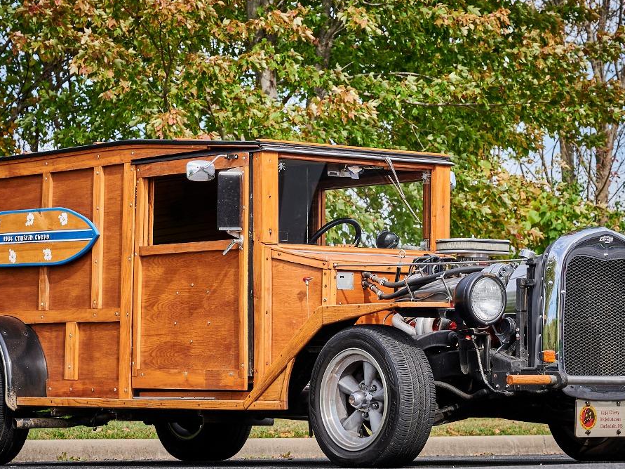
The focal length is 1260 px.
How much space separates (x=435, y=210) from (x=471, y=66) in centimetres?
701

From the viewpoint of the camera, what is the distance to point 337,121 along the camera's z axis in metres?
14.6

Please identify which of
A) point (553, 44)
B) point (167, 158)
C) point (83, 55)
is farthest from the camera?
point (553, 44)

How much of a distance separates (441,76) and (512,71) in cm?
102

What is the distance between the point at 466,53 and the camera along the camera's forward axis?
1682 centimetres

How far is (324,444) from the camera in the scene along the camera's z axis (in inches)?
325

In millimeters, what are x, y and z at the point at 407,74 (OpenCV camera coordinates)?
(1242, -2093, 16526)

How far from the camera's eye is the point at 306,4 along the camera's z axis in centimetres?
1737

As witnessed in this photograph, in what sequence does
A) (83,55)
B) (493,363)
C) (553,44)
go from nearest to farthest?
(493,363), (83,55), (553,44)

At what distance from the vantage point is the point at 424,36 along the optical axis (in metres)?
16.8

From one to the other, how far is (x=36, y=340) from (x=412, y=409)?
3.98 metres

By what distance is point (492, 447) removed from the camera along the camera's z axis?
1196 centimetres

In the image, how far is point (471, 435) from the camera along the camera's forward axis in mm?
12727

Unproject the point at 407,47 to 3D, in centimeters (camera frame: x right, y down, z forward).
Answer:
(128, -251, 1692)

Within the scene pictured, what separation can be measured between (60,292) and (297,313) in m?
2.36

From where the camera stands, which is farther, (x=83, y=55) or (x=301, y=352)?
(x=83, y=55)

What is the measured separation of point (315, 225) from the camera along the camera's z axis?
32.1ft

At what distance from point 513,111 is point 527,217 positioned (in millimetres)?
1484

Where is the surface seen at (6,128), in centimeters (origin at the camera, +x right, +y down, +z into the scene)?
(-426, -147, 1749)

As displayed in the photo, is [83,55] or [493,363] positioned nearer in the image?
[493,363]

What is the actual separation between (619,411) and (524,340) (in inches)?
32.4

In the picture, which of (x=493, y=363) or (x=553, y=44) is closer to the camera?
(x=493, y=363)

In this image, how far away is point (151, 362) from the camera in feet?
31.8
